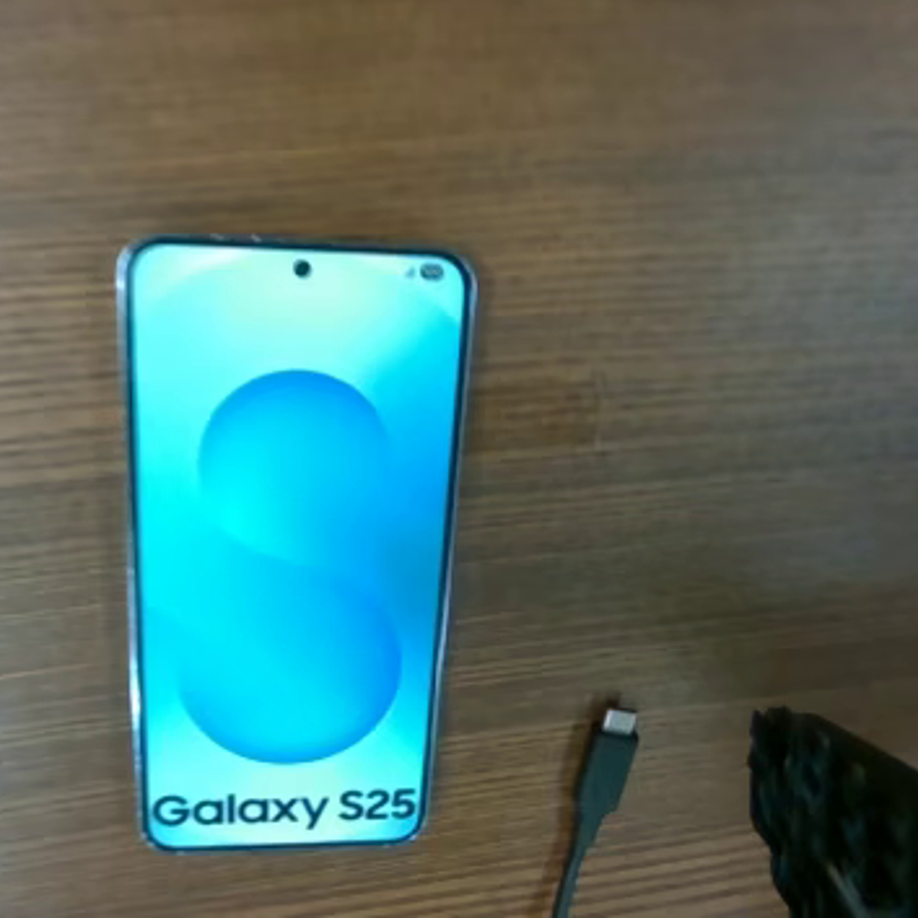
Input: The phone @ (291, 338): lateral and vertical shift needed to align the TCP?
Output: 0.7 inches to the left, then 0.7 inches up.
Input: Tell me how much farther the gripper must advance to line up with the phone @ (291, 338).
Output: 3.7 inches.
